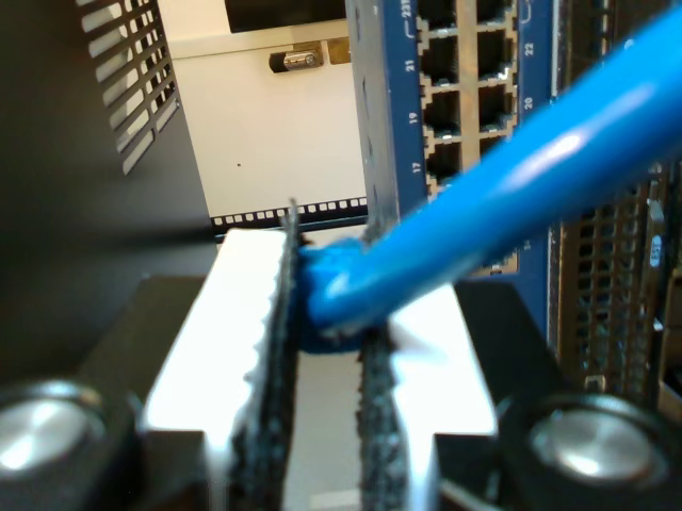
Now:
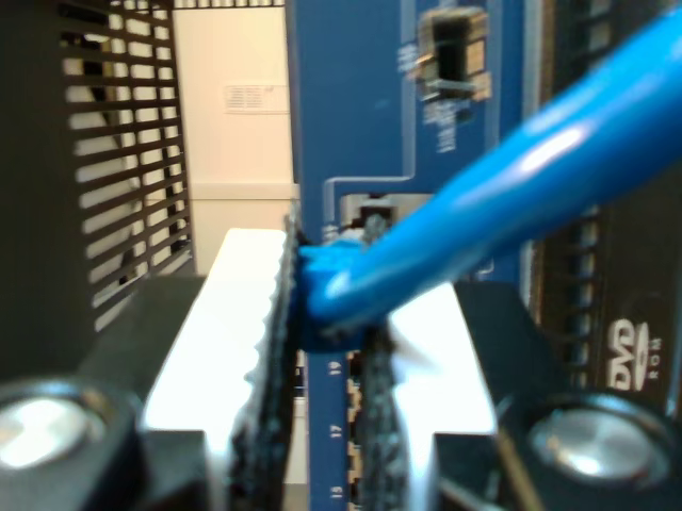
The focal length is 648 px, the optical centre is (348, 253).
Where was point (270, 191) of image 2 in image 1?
[212, 47]
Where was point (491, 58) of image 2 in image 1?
out of view
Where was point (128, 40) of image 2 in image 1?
out of view
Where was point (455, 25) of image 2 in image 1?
out of view
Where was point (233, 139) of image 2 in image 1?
out of view
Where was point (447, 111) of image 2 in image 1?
out of view
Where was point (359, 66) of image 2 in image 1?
out of view
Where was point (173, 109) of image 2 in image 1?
out of view
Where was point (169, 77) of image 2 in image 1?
out of view
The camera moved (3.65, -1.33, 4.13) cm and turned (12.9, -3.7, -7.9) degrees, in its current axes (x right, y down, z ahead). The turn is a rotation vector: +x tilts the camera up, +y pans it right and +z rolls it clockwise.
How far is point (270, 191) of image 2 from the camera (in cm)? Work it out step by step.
Same point in image 1: (212, 47)
Lens distortion: small
Without the rotation = (212, 47) rotated by (-12.9, 3.7, 7.9) degrees = (279, 187)
Parallax in x = 279 - 270 = 9 px, too small to triangulate
Depth by eye ≈ 274.0 cm
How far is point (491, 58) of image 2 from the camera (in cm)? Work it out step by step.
Same point in image 1: out of view, so can't triangulate
Depth by eye ≈ 12.2 cm
